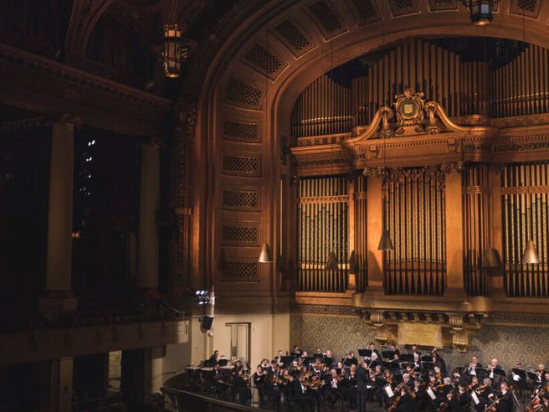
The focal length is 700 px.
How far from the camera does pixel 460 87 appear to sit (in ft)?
63.6

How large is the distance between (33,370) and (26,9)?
914cm

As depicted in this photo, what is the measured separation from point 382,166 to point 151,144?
6.49 m

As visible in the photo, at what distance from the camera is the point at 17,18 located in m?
15.9

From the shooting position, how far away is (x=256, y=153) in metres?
20.2

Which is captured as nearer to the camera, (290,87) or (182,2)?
(182,2)

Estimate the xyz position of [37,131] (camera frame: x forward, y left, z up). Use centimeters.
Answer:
(1946, 681, 213)

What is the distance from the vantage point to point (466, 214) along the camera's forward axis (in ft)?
61.6

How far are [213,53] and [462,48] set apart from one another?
6.80 metres

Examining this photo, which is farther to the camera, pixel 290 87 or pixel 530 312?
pixel 290 87

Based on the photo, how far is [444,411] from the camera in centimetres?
1250

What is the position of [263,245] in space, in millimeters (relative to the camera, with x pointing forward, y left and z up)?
(19084, 326, -1085)

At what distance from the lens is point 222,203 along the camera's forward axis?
763 inches

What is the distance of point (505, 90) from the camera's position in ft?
62.9

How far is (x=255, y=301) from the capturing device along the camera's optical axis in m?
19.6

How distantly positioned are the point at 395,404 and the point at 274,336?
7.54 metres

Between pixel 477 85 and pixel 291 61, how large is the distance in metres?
5.18

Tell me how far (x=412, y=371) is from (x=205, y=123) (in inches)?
335

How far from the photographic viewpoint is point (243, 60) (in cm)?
1963

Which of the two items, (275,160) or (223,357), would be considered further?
(275,160)

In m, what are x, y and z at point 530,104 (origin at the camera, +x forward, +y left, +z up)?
(18.73, -6.60, 2.65)
